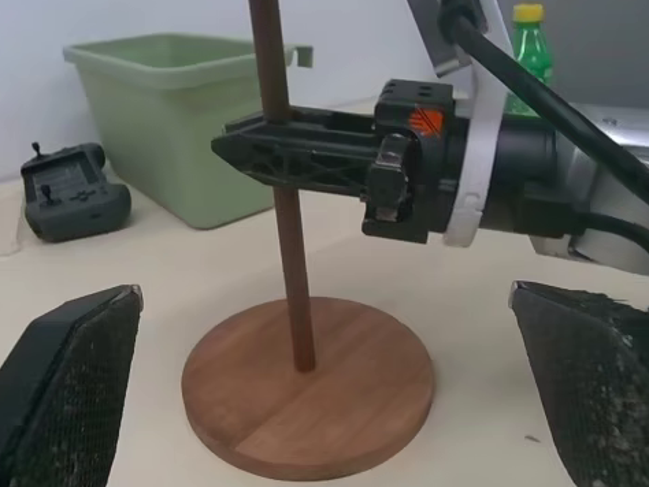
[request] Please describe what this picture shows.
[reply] A black robotic gripper is positioned around the upright of a round-based wooden stand on a pale table, with a green bin, a dark handheld controller and a green bottle behind it.
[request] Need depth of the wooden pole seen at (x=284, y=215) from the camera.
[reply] 243 mm
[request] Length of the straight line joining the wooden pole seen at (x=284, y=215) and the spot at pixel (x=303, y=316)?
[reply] 65 mm
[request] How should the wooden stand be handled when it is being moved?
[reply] It should be held firmly by its upright and kept level so that it does not tip over.
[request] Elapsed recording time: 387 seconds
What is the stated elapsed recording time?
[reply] The stated elapsed recording time is 387 seconds.
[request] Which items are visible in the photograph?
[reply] Wooden stand, robotic gripper, green bin, dark controller, green bottle, black cables
